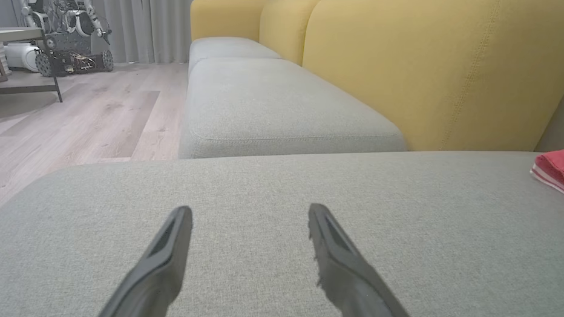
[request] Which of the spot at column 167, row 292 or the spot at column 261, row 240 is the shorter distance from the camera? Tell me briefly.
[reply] The spot at column 167, row 292 is nearer.
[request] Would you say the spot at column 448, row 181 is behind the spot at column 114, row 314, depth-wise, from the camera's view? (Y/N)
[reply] Y.
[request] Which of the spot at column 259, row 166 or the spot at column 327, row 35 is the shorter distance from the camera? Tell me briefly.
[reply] Closer: the spot at column 259, row 166
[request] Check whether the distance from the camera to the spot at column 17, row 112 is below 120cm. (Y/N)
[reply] N.
